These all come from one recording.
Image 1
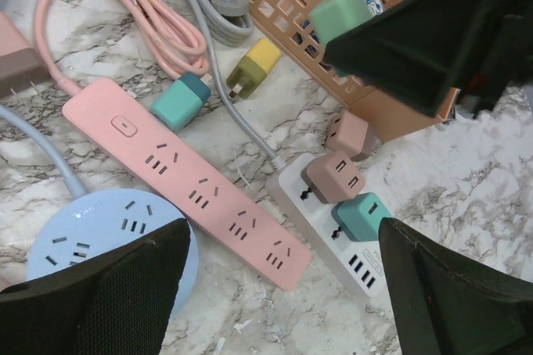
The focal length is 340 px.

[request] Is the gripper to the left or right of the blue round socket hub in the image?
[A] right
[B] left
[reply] A
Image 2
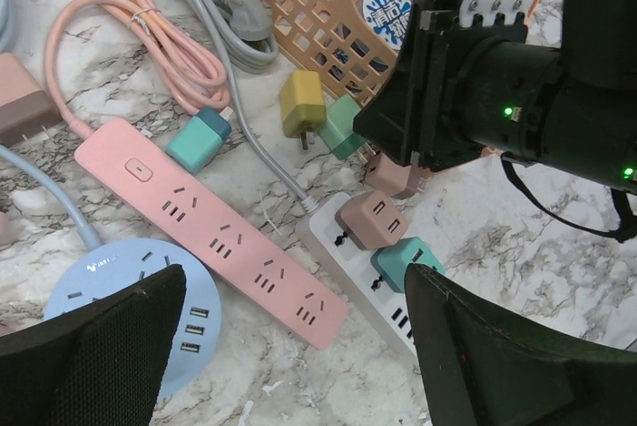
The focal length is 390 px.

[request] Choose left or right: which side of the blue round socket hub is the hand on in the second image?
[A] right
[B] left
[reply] A
